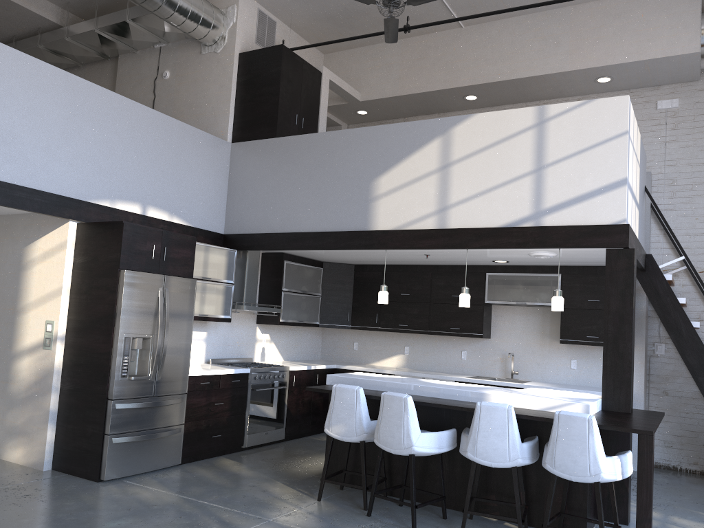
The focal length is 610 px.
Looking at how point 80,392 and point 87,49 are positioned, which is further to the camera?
point 87,49

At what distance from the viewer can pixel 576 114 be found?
5.32 meters

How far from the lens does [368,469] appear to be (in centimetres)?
531

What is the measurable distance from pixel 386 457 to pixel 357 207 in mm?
2525

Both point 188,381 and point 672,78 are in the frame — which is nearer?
point 188,381

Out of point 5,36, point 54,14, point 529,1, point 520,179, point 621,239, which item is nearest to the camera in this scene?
point 621,239

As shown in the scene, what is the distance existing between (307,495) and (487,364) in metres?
3.55

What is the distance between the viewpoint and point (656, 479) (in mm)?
6491

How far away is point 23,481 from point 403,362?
16.0 feet

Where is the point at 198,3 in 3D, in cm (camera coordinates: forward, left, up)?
(703, 177, 312)

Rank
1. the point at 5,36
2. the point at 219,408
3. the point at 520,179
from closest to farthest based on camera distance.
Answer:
the point at 520,179 → the point at 219,408 → the point at 5,36

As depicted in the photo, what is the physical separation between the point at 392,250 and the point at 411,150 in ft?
4.02

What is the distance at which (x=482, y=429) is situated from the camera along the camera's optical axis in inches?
169

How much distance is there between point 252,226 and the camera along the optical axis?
699cm

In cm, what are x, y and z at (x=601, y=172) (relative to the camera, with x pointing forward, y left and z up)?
(516, -212, 85)

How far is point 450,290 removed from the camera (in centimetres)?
783

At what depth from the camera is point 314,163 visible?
21.8 ft

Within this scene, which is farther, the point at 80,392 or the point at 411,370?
the point at 411,370

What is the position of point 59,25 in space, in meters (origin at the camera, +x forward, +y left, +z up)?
(8.21, 3.94, 3.34)

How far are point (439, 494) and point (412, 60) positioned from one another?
19.3ft

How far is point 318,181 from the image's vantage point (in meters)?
6.60

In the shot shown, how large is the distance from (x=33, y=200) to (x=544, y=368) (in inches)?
230

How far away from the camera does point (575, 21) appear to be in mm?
7299
